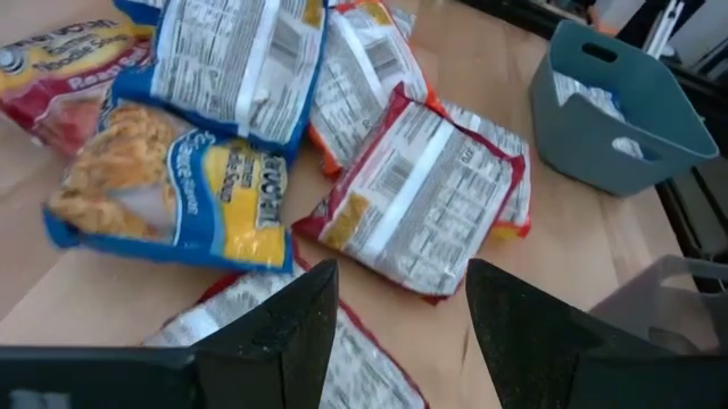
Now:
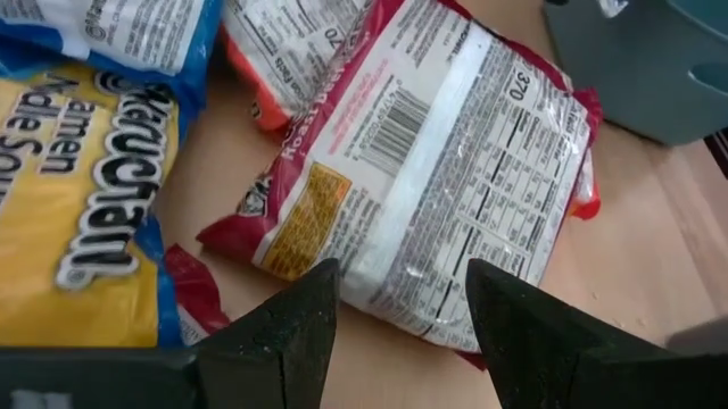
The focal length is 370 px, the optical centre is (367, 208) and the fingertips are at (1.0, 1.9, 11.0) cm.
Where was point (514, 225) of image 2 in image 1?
[458, 230]
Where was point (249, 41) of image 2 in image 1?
[322, 126]
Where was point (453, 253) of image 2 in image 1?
[421, 241]
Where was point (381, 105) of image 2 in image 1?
[388, 163]
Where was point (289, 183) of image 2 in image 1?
[339, 201]
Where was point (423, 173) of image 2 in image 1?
[408, 199]
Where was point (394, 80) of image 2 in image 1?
[396, 150]
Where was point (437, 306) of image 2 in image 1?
[409, 266]
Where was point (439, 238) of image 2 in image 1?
[413, 232]
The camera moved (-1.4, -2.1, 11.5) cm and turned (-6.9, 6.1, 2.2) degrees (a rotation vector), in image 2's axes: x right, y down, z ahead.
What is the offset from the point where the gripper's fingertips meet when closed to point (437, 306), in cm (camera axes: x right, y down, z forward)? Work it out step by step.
In image 1: (409, 266)
Lens distortion: small
Corrected for the turn = (409, 266) rotated by (6.9, -6.1, -2.2) degrees = (370, 220)
Shift in y = 220 − 306 = -86 px
Pixels from centre = 220 − 208 = 12 px
Depth = (focal length × move down − pixels from centre × move ahead) / shift = (370 × (-2.1) − 12 × 11.5) / (-86) = (-777 − 138) / (-86) = -915 / (-86) = 10.6 cm
Right of the camera = (x − centre x) × depth / focal length = (437 − 367) × 10.6 / 370 = 2.0 cm
Down from the camera = (y − centre y) × depth / focal length = (306 − 208) × 10.6 / 370 = 2.8 cm
From the fingertips = (right, down, depth) − fingertips = (2.0, 2.8, 10.6) − (1.0, 1.9, 11.0) = (1.0, 0.9, -0.4) cm
Between the fingers? yes
